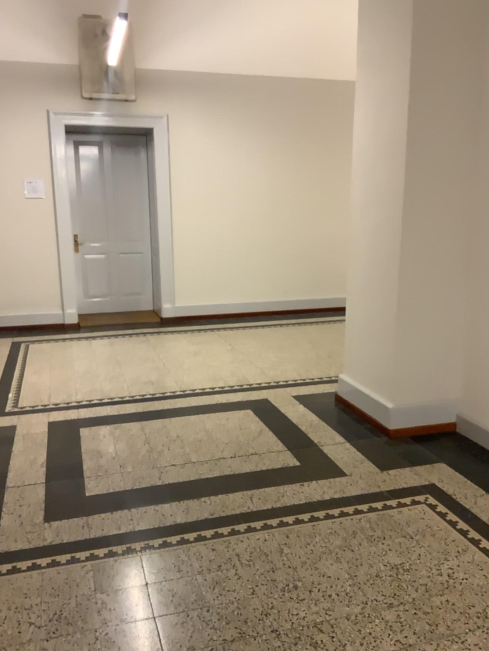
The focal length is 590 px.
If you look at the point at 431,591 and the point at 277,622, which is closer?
the point at 277,622

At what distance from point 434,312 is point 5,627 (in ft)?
9.33

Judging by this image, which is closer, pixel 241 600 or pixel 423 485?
pixel 241 600

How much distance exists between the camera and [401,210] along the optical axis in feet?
11.7

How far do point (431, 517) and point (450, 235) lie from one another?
174cm

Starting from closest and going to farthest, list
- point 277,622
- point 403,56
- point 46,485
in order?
point 277,622 < point 46,485 < point 403,56

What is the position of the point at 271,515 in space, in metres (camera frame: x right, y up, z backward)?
(0.13, -0.92, -2.83)

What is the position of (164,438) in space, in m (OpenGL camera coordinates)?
(-0.51, -0.72, -3.73)

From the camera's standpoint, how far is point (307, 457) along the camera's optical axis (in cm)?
345

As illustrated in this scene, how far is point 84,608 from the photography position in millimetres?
2188

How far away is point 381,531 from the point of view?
2.70 m

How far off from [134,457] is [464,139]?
8.99ft

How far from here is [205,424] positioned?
395 cm

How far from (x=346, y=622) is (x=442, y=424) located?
6.53ft

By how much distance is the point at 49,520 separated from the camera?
2.77 m

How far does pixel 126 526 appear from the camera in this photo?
2.74 meters

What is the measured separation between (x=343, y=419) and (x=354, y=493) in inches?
41.6

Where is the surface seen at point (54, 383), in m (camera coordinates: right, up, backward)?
(-1.56, -0.48, -4.81)

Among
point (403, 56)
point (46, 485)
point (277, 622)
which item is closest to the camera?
point (277, 622)

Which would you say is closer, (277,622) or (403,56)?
(277,622)

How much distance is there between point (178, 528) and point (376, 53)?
2.95m

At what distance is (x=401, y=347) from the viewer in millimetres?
3679

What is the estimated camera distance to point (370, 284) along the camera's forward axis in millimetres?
3940
